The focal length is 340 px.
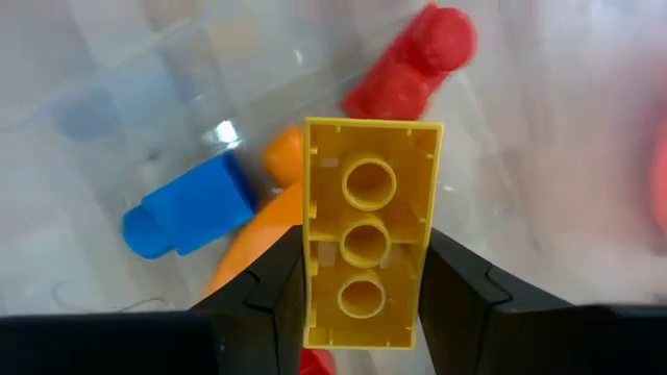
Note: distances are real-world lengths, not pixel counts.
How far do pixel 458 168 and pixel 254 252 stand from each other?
0.409 feet

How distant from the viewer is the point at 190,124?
17.5 centimetres

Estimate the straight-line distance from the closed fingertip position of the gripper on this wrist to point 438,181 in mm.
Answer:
106

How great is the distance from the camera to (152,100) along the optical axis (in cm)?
17.0

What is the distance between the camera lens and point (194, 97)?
0.172 metres

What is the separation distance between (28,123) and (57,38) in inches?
1.74

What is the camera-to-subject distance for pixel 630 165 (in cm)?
21.4

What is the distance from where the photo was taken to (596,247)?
0.729 ft

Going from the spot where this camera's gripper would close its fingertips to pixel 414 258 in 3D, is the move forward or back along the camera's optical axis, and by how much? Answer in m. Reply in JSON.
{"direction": "back", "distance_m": 0.017}

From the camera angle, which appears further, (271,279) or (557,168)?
(557,168)

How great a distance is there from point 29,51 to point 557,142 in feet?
0.937

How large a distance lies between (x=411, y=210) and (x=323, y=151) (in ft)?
0.090

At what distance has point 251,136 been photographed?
0.590ft

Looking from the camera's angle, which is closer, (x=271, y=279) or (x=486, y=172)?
(x=271, y=279)

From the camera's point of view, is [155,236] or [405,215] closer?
[405,215]

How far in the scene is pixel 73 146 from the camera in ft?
0.556

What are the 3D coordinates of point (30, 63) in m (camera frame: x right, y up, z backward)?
(-0.144, 0.058, -0.160)

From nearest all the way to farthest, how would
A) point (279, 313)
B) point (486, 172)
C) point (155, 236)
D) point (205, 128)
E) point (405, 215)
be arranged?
point (279, 313) → point (405, 215) → point (155, 236) → point (205, 128) → point (486, 172)

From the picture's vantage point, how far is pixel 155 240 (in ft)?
0.498

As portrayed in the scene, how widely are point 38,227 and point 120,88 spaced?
3.37 inches

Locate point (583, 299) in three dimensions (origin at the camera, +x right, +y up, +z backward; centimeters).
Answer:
(17.1, -7.8, -22.9)

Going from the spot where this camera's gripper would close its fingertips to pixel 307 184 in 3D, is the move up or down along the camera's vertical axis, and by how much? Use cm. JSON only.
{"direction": "up", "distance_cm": 1.9}

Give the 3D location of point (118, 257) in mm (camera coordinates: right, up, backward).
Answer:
(-116, -39, -183)

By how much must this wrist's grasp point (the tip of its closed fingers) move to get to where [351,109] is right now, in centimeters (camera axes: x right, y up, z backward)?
(-0.1, 5.6, -5.8)

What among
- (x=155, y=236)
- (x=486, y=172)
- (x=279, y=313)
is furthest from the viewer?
(x=486, y=172)

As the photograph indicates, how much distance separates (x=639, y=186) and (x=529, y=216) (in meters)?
0.078

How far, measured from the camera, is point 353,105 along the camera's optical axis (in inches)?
6.46
